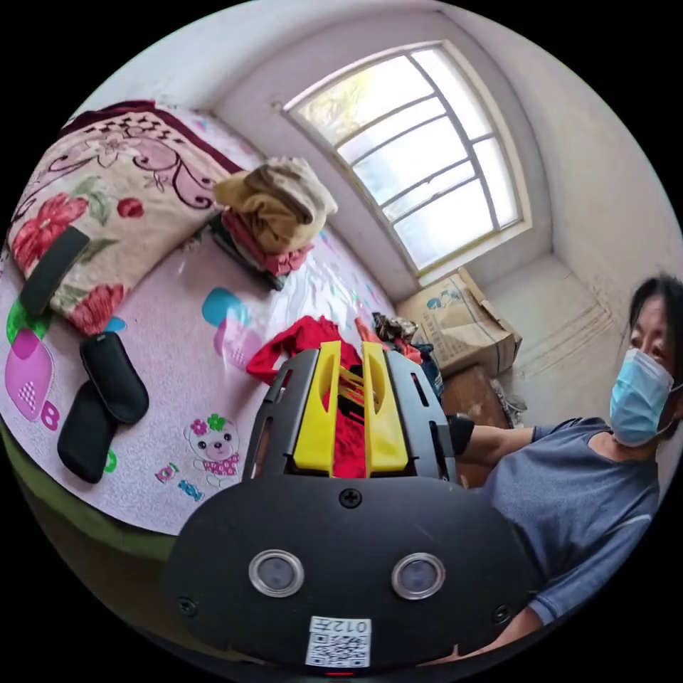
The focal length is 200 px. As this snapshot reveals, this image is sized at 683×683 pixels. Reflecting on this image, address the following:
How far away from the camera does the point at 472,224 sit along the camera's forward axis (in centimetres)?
207.4

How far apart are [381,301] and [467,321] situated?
0.979m

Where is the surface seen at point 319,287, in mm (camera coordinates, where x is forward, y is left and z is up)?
(1030, 144, 315)

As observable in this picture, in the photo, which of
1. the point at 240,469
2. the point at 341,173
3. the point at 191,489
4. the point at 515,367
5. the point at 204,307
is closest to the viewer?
the point at 191,489

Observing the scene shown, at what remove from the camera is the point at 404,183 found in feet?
5.812

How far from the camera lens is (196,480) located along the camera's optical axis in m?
0.245

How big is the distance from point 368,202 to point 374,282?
0.962 meters

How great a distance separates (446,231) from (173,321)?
9.624 ft

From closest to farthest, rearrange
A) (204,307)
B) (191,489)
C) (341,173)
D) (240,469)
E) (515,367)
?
(191,489), (240,469), (204,307), (341,173), (515,367)

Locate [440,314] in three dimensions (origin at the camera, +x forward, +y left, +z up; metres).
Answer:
(2.134, -1.089, 0.372)

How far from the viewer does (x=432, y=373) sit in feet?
4.404

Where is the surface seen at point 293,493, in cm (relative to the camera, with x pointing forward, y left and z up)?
(4.7, 1.5, -4.2)

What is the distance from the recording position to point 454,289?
218.8 centimetres

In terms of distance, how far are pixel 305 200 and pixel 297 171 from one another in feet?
0.407

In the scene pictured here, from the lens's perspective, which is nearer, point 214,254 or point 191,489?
point 191,489

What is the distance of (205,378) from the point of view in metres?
0.358

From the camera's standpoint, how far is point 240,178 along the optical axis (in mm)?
417

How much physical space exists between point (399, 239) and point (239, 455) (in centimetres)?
258.0

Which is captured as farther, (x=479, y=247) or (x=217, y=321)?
(x=479, y=247)

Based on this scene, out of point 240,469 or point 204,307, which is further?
point 204,307

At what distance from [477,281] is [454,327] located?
1.223 meters

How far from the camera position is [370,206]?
1.771 m

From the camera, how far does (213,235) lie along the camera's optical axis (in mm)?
504
